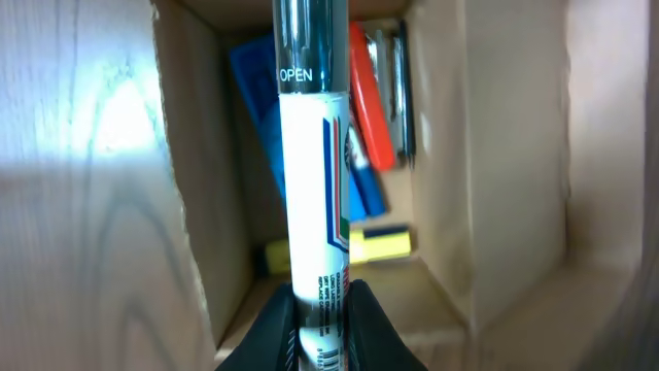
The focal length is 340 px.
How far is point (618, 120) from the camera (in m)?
0.21
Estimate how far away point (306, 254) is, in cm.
7.7
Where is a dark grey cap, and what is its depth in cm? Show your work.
Pixel: (310, 24)
Opposite edges: (276, 47), (348, 45)
Size in pixels = √((348 − 276)² + (47 − 45)²) = 72 px
Actual size ≈ 1.5 cm
Depth = focal length × actual size / size in pixels = 340 × 1.5 / 72 = 7.1 cm
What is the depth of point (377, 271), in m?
0.25
